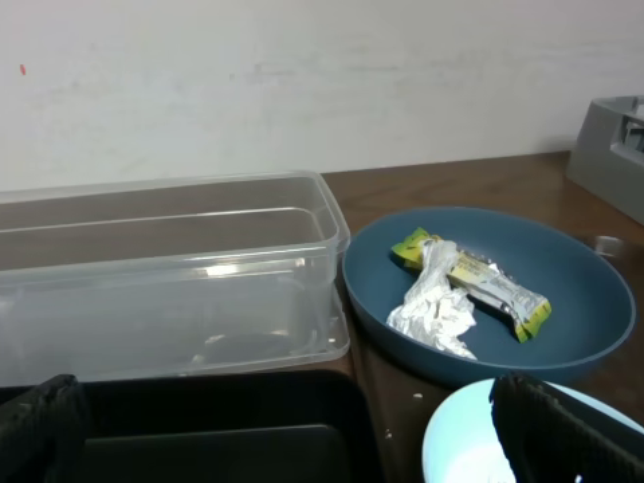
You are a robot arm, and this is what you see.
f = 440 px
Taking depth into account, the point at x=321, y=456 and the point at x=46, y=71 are 51.8 centimeters apart.
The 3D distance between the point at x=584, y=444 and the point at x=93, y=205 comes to 37.1 centimeters.
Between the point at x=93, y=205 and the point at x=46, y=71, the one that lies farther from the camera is the point at x=46, y=71.
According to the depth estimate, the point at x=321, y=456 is 25.6 centimeters from the camera.
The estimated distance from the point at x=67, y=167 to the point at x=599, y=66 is 74.9 centimeters.
